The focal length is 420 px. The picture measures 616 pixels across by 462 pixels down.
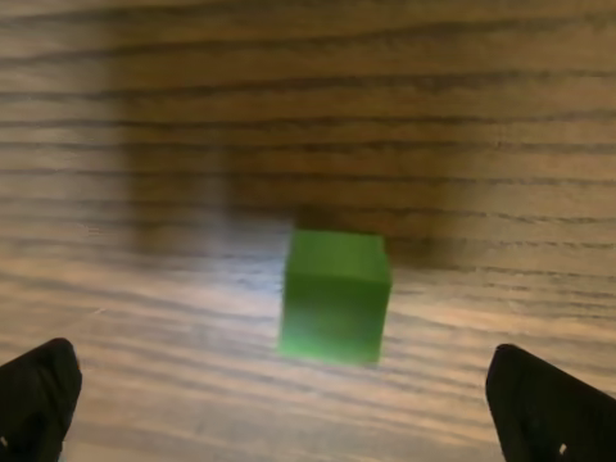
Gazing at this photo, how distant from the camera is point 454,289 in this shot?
133 mm

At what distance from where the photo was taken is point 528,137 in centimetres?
11.8

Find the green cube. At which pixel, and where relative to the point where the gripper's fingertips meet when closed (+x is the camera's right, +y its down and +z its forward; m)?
[335, 295], offset (0.013, -0.015, 0.007)

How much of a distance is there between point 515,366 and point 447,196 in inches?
2.01

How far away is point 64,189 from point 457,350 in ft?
0.450

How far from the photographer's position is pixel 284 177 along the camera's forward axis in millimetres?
123

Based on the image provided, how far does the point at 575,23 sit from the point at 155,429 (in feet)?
0.615

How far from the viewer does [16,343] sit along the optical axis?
0.489 feet

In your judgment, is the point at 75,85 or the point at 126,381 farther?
the point at 126,381

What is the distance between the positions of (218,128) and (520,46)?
82 mm

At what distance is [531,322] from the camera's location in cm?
13.6

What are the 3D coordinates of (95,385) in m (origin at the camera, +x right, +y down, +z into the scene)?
(-0.081, 0.059, 0.154)

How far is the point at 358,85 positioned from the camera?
0.372 feet

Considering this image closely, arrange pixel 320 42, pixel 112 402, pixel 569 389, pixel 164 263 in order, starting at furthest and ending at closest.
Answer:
pixel 112 402, pixel 164 263, pixel 320 42, pixel 569 389

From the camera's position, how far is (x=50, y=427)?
84 mm

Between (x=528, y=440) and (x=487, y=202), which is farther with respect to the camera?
(x=487, y=202)

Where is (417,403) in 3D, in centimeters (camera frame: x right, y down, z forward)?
(3.8, 6.0, 14.9)

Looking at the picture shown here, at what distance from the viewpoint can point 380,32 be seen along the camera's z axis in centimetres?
10.9
